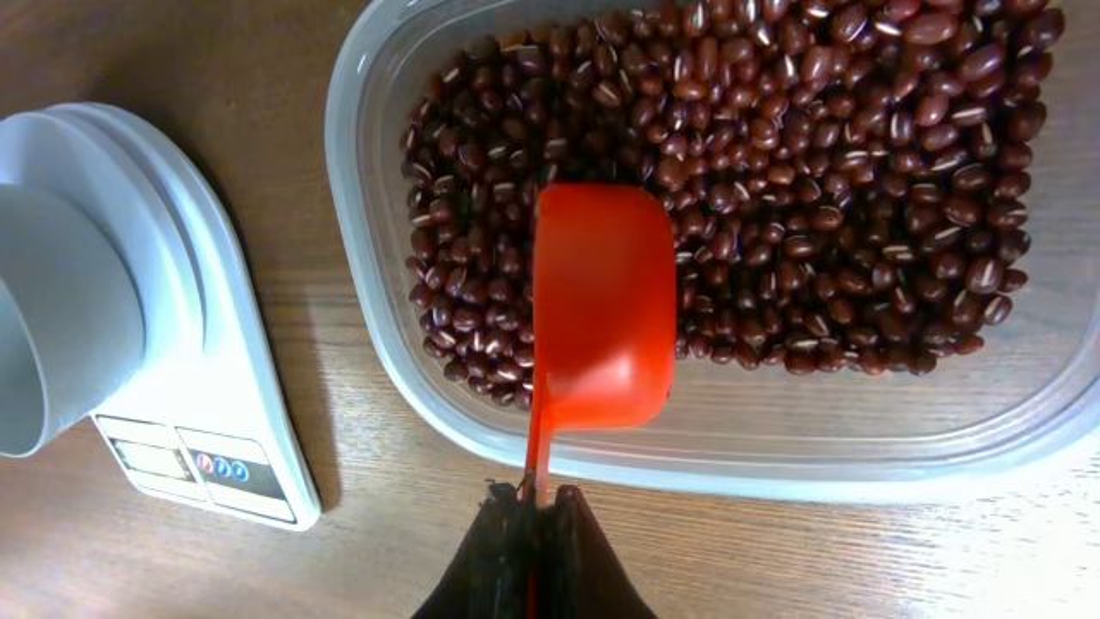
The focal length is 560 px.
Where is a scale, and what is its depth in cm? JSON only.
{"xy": [196, 430], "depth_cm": 29.2}
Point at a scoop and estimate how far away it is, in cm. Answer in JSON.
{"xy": [605, 260], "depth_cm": 10.8}
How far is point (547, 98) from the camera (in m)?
0.134
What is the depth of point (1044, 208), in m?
0.142
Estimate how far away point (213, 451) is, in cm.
29.5
